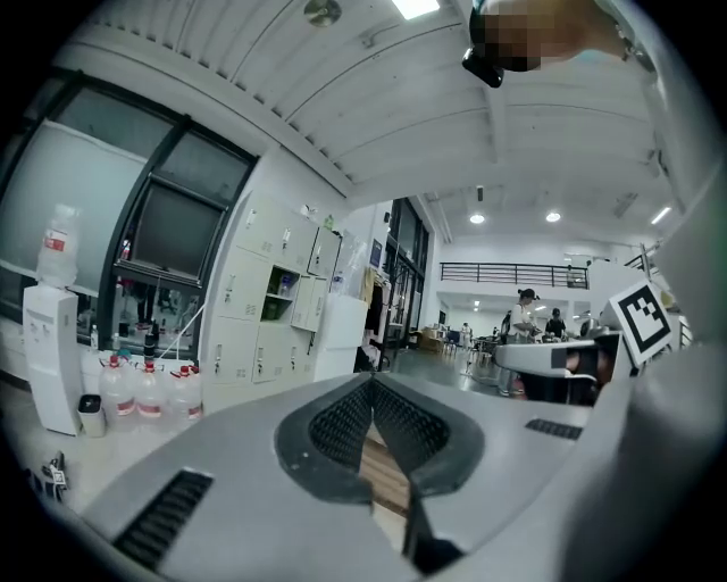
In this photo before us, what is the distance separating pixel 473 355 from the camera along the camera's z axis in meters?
4.064

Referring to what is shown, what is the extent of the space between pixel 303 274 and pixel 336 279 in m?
0.348

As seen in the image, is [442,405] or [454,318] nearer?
[442,405]

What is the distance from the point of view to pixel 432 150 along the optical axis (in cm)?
144.6

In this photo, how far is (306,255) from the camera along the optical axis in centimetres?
135.4

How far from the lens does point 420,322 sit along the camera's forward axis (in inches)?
215.61

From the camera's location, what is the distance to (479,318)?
19.166ft

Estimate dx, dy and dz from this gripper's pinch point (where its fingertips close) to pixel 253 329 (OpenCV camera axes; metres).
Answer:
(-0.761, 0.213, 0.925)

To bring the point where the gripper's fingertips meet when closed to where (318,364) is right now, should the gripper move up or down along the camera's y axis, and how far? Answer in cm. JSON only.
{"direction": "down", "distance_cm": 63.2}

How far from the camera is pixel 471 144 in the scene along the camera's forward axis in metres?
1.222

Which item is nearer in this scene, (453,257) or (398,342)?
(398,342)

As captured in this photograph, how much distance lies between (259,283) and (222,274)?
25.3 cm

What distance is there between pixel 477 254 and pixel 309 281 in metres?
6.741

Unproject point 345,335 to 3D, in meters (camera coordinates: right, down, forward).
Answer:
(-0.183, 0.449, 1.635)

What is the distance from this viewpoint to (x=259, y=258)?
1.045 m

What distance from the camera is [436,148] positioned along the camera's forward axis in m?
1.404

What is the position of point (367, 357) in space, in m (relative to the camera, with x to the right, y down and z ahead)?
(0.039, 0.951, 2.315)

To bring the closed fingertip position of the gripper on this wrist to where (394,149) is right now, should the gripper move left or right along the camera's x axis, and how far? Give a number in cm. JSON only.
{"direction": "right", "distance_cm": 32.0}

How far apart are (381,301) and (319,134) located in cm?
229.3

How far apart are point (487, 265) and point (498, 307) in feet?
5.382

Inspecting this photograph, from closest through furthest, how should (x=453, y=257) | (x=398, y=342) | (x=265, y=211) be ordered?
(x=265, y=211) < (x=398, y=342) < (x=453, y=257)

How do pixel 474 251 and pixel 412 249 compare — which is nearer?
pixel 412 249

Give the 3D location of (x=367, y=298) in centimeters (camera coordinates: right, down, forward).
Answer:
(3.5, 10.7, 216.0)

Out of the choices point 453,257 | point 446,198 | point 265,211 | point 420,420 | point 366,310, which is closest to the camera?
point 420,420

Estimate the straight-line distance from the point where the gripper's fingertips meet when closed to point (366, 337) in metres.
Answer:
2.643

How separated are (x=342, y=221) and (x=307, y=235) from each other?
106.5 centimetres

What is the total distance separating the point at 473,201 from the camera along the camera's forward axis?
478.2 centimetres
